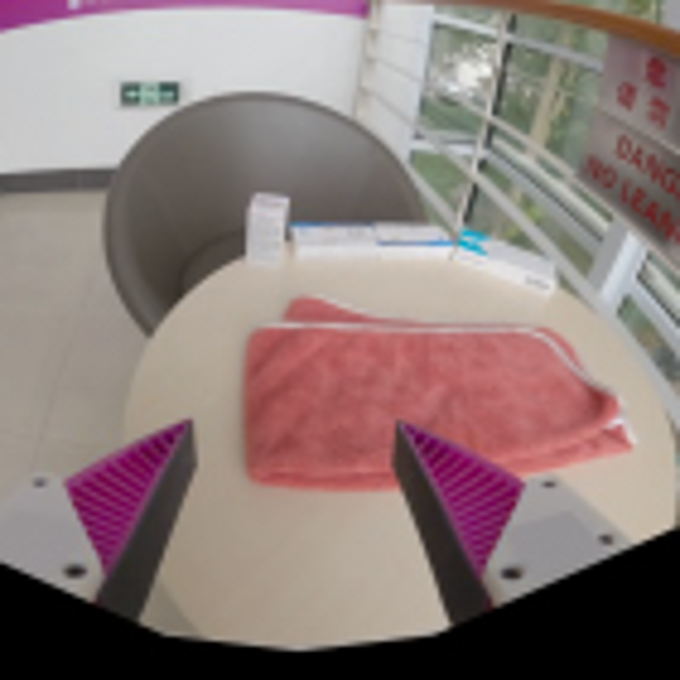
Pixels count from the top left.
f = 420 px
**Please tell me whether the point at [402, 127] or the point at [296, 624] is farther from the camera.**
The point at [402, 127].

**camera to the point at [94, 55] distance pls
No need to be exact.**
About 153 cm.

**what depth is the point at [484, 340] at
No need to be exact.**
About 42 cm.

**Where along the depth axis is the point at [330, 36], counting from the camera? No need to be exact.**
About 176 cm.

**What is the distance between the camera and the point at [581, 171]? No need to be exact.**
About 68 cm.

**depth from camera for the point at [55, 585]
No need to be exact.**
About 6 cm.

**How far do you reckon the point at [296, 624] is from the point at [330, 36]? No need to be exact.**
About 231 cm.

